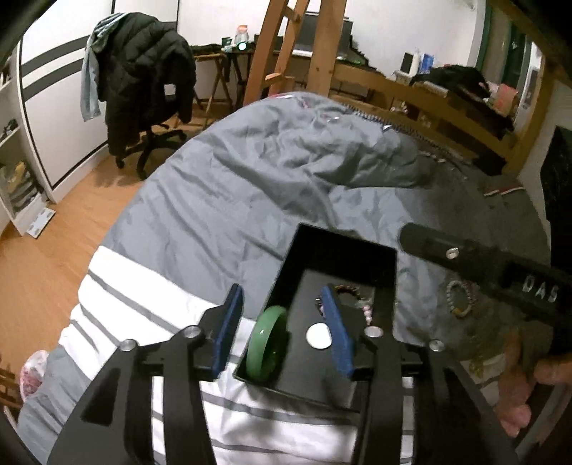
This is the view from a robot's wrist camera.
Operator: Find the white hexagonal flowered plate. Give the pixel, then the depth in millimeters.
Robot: I don't see any white hexagonal flowered plate in this image.
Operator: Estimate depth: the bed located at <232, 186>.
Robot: 337 millimetres
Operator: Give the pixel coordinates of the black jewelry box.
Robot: <323, 250>
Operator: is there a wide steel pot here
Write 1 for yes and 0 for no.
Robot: 0
